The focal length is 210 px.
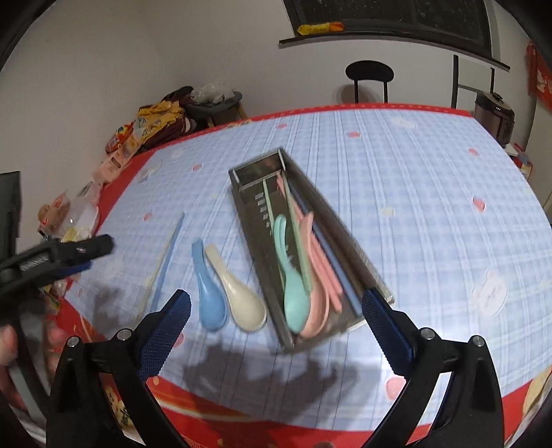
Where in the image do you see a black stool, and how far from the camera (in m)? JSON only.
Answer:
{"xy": [369, 74], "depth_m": 0.752}

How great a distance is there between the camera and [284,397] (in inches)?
6.06

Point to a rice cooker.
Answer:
(493, 117)

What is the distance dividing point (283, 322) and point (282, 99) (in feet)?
4.24

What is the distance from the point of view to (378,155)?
12.46 inches

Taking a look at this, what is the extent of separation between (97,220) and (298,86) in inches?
47.13

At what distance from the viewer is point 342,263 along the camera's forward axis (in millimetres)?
221

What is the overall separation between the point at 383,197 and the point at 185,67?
4.651ft

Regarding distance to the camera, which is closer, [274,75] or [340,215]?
[340,215]

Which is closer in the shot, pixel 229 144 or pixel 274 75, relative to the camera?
pixel 229 144

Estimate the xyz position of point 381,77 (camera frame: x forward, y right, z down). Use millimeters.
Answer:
(730, 516, -733)

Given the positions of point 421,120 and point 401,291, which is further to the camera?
point 421,120

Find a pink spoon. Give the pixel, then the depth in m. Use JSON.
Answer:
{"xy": [316, 312], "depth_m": 0.175}

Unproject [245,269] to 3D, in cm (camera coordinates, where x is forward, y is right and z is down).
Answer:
(25.7, -3.6, 5.0)

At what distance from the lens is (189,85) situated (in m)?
1.09

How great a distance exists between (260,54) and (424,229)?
123.9cm

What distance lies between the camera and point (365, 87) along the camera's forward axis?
935mm

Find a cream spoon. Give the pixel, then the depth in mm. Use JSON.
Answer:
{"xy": [242, 296], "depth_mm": 221}

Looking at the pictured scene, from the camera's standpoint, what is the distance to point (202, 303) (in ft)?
0.75

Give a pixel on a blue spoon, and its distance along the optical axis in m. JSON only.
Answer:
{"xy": [209, 296], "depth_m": 0.232}

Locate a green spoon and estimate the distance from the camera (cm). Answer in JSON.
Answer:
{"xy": [293, 289], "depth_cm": 18.6}

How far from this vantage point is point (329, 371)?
16.0cm

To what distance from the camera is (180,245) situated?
31.8 centimetres
